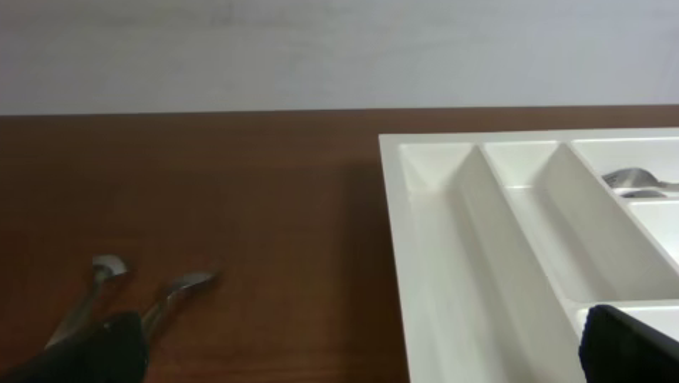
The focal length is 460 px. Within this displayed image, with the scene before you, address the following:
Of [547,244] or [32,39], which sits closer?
[547,244]

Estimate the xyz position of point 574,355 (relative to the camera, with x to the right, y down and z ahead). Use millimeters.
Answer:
(124, 86, 239)

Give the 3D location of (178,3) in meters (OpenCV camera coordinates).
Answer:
(-0.193, -0.226, 0.556)

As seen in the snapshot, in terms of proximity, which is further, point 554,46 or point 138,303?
point 554,46

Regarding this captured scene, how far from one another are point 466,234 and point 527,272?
9.5 centimetres

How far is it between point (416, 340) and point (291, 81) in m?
0.432

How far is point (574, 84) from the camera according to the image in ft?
1.926

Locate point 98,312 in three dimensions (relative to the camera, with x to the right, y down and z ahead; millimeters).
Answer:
(-167, 84, 335)

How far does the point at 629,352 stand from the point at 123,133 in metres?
0.602

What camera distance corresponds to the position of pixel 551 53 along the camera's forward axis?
0.568m

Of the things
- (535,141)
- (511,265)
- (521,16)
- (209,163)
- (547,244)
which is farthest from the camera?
(521,16)

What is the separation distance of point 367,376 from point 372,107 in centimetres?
40.2

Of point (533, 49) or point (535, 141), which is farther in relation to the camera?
point (533, 49)

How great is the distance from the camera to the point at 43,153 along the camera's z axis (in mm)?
540

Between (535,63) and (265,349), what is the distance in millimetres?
486

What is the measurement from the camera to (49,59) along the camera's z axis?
0.593 meters

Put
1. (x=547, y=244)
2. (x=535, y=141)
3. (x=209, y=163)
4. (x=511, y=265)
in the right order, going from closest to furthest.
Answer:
(x=511, y=265)
(x=547, y=244)
(x=535, y=141)
(x=209, y=163)

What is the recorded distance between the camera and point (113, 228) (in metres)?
0.415

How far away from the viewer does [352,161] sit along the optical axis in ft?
1.634

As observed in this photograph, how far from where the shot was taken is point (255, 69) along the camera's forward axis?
1.944 ft

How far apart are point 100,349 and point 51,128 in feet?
2.007

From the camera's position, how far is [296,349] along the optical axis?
301 mm

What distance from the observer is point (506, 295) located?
1.062ft
